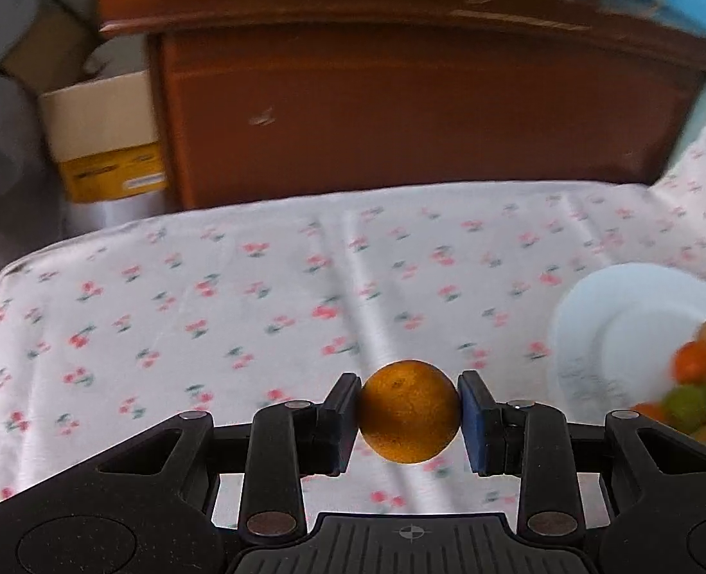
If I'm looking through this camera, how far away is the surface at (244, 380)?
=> ~24.8 cm.
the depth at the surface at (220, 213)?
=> ~32.7 cm.
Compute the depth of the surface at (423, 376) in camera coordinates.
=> ~13.9 cm.
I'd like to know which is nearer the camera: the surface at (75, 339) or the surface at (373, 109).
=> The surface at (75, 339).
